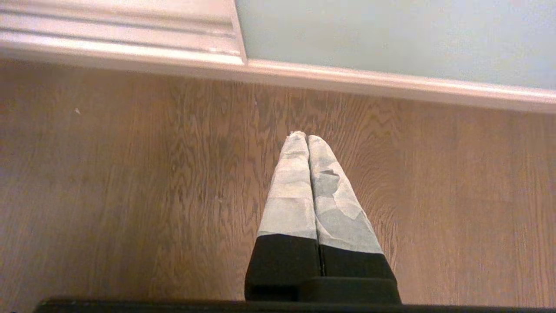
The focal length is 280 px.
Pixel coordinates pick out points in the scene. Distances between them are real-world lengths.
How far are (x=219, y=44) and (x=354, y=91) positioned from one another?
329 millimetres

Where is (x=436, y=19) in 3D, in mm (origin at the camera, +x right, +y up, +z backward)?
(227, 201, -401)

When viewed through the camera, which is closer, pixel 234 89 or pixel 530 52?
pixel 530 52

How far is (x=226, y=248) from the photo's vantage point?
24.71 inches

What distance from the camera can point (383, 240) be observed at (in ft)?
2.109

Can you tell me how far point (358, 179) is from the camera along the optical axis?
2.154 ft

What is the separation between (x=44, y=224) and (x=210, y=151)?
15.99 inches

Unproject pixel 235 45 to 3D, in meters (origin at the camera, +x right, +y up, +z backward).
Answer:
(-0.100, 0.245, -0.607)

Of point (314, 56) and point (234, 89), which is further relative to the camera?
point (234, 89)

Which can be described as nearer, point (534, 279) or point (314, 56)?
point (314, 56)

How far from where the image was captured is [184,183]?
25.28 inches

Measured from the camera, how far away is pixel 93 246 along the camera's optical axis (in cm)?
61.7

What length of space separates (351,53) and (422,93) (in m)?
0.244

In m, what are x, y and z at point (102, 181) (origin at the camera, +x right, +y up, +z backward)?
(-0.412, -0.054, -0.636)

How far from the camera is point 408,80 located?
59.3cm

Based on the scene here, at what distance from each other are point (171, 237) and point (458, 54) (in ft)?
2.232

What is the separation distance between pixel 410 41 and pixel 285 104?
0.989ft

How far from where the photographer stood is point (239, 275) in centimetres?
62.0

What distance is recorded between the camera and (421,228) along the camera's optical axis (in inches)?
25.63

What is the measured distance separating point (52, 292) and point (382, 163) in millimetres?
786

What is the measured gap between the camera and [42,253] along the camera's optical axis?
0.611 meters
